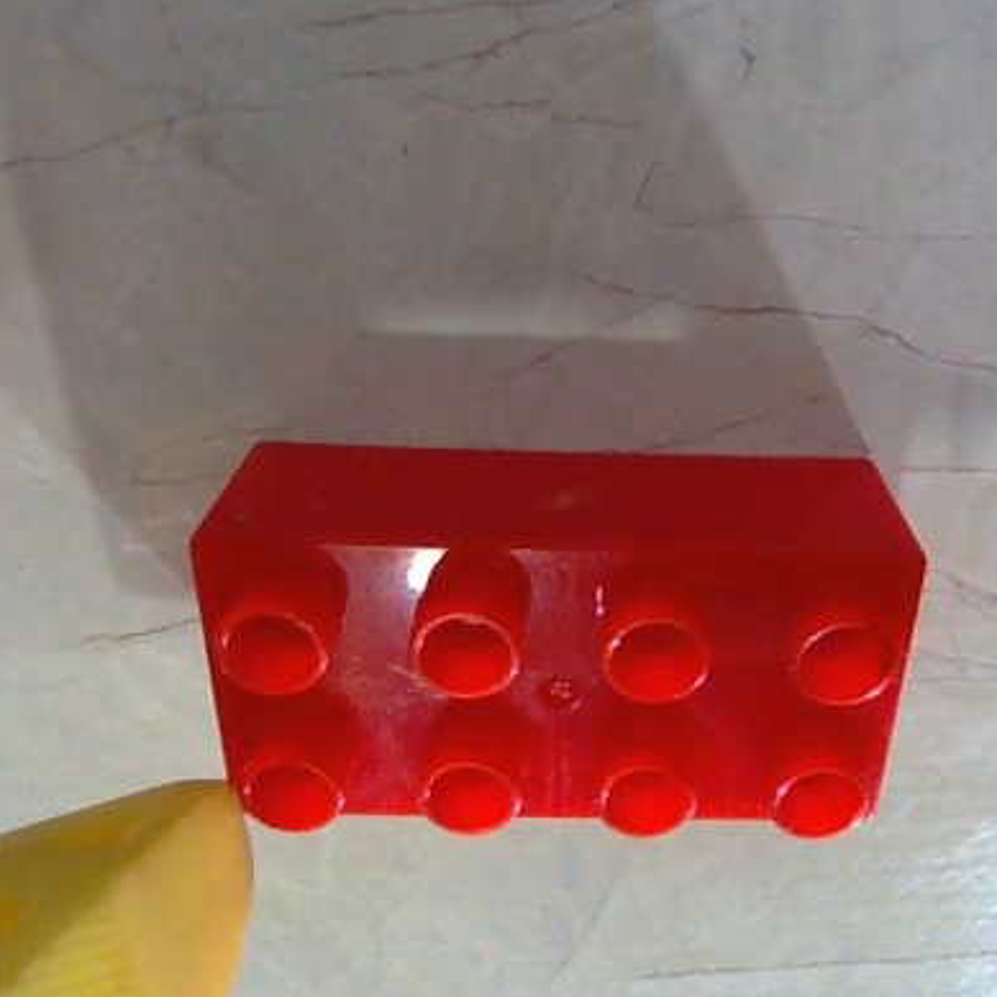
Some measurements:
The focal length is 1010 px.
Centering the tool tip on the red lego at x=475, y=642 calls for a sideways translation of 14 mm left.
